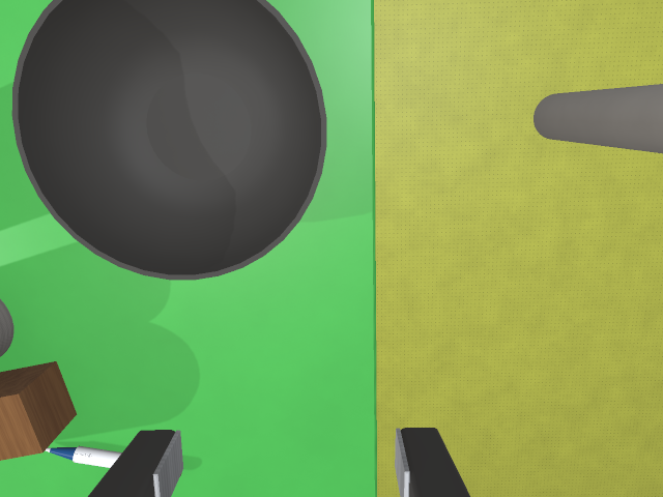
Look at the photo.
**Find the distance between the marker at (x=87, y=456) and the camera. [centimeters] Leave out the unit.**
37.5

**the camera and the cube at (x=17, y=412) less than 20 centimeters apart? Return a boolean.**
false

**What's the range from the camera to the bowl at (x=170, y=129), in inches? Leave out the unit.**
12.6

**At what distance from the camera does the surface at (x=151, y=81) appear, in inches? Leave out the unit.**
12.2

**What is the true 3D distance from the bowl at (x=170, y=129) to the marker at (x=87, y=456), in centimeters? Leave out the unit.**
24.5

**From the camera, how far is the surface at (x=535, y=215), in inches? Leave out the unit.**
42.2

